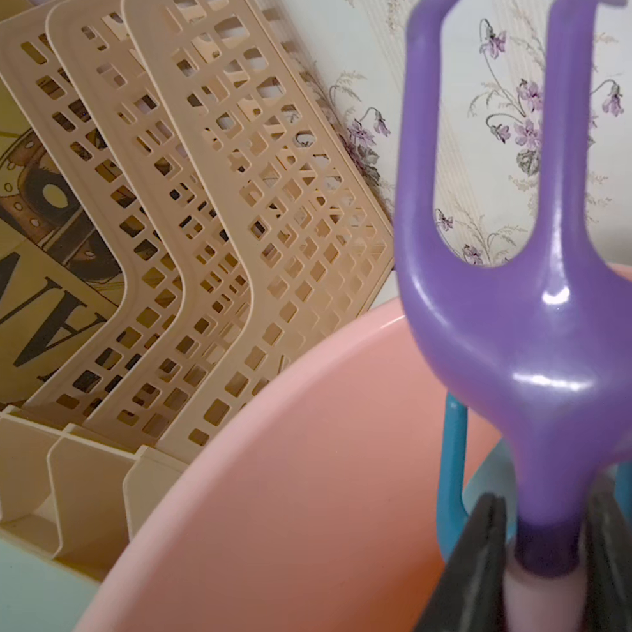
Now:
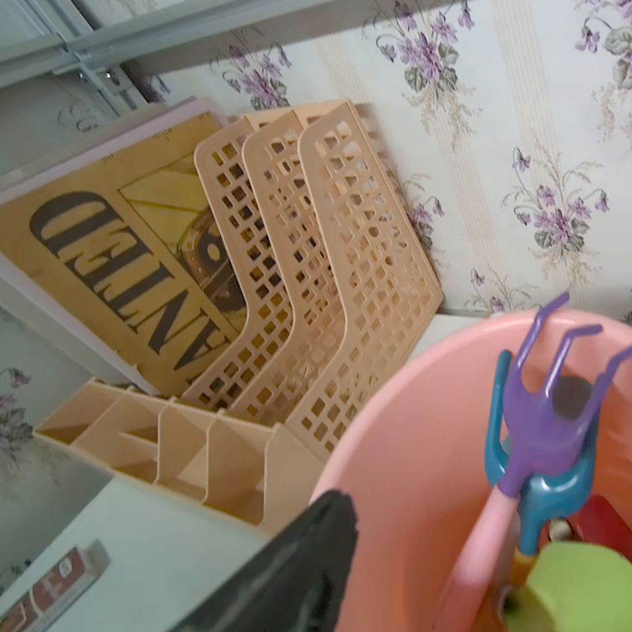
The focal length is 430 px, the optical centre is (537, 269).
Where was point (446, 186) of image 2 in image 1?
[388, 90]
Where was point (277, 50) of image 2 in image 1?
out of view
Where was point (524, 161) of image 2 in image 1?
[497, 41]
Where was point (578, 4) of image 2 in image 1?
out of view
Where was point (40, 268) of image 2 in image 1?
out of view
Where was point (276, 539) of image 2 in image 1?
on the gripper
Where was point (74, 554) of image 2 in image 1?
out of view
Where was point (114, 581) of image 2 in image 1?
out of view
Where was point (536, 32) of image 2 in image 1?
out of view
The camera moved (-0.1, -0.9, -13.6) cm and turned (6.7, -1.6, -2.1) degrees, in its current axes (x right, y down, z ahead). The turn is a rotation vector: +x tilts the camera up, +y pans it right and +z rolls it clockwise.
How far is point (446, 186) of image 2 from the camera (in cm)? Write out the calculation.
Same point in image 1: (388, 90)
Lens distortion: small, but non-square pixels can throw off triangulation
Depth by eye ≈ 51.4 cm
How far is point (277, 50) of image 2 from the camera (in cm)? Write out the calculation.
Same point in image 1: out of view, so can't triangulate
Depth by eye ≈ 46.9 cm
